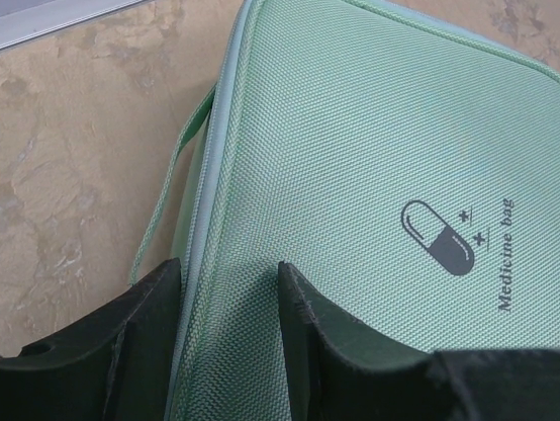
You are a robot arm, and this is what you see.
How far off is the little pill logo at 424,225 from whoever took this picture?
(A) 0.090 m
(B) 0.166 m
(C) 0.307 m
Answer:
(B) 0.166 m
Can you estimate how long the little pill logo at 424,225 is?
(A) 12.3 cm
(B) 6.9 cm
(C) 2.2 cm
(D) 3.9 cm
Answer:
(D) 3.9 cm
